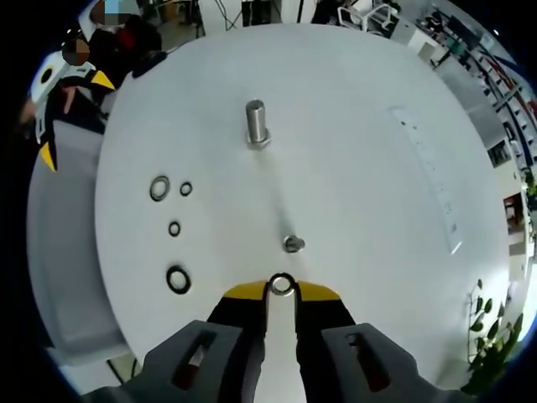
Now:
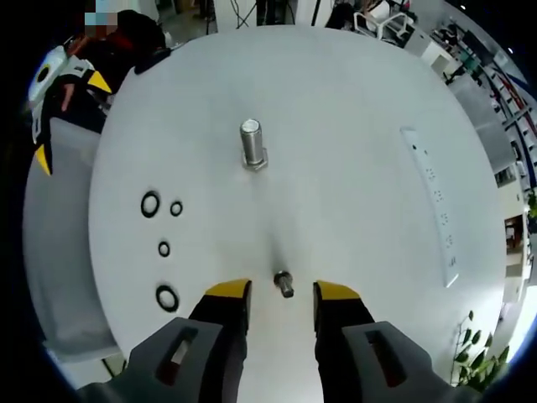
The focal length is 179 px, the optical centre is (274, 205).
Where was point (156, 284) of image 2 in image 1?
[166, 266]
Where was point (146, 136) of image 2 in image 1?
[151, 128]
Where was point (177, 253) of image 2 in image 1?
[187, 231]
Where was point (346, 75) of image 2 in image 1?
[335, 64]
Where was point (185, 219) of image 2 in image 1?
[194, 198]
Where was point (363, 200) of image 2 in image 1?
[361, 171]
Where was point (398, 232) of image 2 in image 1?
[397, 201]
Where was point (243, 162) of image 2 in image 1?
[248, 141]
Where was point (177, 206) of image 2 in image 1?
[186, 187]
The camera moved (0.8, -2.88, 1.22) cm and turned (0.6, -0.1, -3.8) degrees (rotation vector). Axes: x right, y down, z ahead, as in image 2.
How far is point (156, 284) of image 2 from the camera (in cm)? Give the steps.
Same point in image 1: (166, 266)
Lens distortion: too large to triangulate
Depth by eye ≈ 16.5 cm
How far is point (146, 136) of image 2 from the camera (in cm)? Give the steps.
Same point in image 1: (151, 128)
Lens distortion: too large to triangulate
Depth by eye ≈ 21.0 cm
